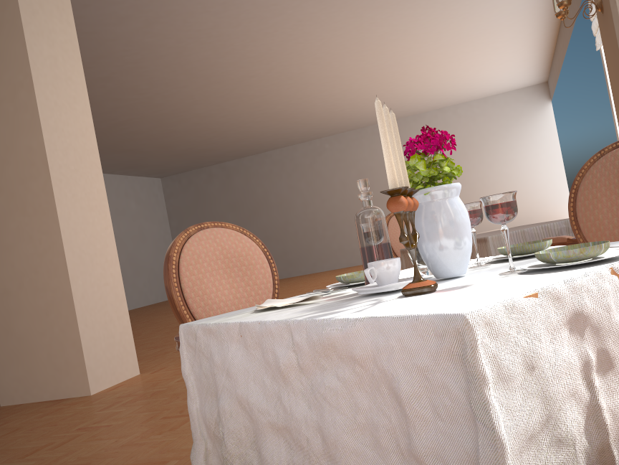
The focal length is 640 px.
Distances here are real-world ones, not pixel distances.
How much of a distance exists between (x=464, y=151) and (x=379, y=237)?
17480 millimetres

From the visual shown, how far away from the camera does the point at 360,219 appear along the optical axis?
1280 millimetres

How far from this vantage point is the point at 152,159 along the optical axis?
1756 cm

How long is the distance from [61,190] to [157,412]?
82.3 inches

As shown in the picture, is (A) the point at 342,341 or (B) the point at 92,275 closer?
(A) the point at 342,341

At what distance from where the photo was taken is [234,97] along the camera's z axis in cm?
1263

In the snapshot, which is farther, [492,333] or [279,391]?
[279,391]

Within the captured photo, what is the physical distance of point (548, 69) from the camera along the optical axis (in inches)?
620

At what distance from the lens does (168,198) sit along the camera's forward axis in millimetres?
21097

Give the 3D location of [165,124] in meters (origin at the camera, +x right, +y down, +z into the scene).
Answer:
(-3.13, -2.34, 13.76)

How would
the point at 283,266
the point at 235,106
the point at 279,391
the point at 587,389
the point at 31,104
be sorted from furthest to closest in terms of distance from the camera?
1. the point at 283,266
2. the point at 235,106
3. the point at 31,104
4. the point at 279,391
5. the point at 587,389

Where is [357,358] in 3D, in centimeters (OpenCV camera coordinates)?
(7, 18, 89)

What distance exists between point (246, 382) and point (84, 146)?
4.58m

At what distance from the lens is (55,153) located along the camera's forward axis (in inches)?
193

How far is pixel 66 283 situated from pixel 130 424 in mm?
1662

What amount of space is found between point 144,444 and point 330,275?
1304cm

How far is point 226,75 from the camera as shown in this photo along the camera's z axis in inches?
436

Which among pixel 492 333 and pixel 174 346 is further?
pixel 174 346

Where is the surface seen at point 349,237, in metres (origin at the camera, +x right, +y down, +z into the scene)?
(1.22, 0.14, 19.21)

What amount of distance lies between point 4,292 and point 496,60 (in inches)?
461

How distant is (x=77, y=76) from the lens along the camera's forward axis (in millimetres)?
5362

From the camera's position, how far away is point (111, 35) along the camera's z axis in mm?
8319

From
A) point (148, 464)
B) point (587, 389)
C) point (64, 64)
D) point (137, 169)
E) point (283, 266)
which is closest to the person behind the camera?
point (587, 389)
